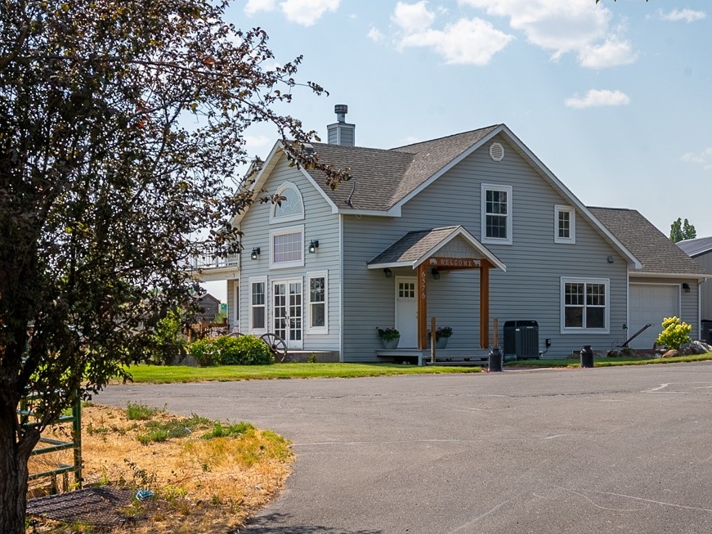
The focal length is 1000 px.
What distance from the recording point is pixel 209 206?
8055 millimetres

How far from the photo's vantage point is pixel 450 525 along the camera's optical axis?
8.11m

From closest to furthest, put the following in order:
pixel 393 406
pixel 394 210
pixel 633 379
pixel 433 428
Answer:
pixel 433 428, pixel 393 406, pixel 633 379, pixel 394 210

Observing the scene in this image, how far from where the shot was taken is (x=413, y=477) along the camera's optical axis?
33.1 ft

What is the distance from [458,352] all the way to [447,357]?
82cm

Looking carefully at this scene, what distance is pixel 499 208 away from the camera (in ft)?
104

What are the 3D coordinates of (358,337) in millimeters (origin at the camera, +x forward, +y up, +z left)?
(28870, -2023, -87)

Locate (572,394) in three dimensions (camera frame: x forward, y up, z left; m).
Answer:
(18.11, -2.34, -3.98)

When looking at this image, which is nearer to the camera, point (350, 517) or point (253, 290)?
point (350, 517)

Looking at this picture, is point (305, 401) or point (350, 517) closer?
point (350, 517)

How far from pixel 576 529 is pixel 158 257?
12.7 feet

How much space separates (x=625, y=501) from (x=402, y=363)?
65.6 ft

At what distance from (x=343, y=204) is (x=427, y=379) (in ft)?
24.9

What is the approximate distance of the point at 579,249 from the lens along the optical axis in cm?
3294

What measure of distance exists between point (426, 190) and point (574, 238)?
5.96m

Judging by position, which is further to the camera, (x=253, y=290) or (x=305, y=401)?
(x=253, y=290)

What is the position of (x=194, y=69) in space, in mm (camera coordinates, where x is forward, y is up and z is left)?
(8084, 1554, 1261)

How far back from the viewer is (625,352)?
1273 inches

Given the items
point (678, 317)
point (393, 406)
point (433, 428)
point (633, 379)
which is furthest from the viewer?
point (678, 317)

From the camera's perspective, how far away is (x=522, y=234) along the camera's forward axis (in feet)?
104

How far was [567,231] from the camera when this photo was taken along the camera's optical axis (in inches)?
1290

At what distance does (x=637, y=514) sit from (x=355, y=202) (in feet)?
69.4

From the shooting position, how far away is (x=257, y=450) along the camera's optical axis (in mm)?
11853
